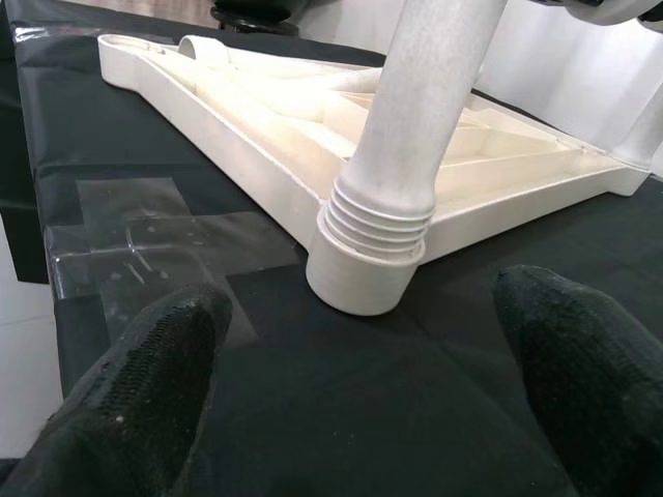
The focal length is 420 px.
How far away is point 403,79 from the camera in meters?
0.16

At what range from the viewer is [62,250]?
204mm

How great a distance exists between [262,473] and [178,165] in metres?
0.23

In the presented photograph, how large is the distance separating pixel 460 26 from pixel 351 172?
6.9 cm

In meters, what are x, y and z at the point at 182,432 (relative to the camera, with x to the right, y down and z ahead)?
(-0.026, 0.031, 0.072)

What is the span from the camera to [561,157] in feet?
1.54

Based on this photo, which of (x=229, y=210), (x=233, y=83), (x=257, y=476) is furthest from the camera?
(x=233, y=83)

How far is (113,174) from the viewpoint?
269 mm

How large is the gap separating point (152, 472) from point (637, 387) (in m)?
0.07

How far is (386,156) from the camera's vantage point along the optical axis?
0.17 meters

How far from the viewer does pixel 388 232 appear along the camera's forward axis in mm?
186

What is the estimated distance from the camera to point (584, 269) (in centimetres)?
33.2

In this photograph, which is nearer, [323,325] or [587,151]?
[323,325]

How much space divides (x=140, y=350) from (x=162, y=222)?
0.19m

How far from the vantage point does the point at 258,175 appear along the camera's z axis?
0.879ft

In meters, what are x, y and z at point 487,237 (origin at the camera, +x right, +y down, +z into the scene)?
(0.115, -0.010, 0.318)

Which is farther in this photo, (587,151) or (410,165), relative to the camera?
(587,151)
